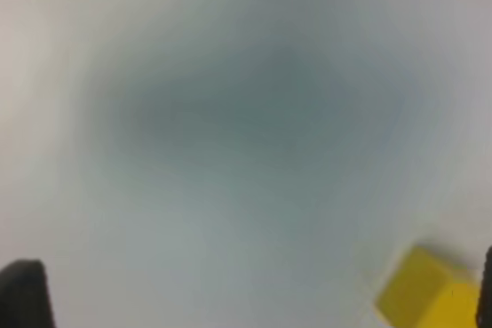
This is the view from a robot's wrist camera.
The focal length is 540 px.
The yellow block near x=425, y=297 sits 20 cm from the gripper's fingertips.
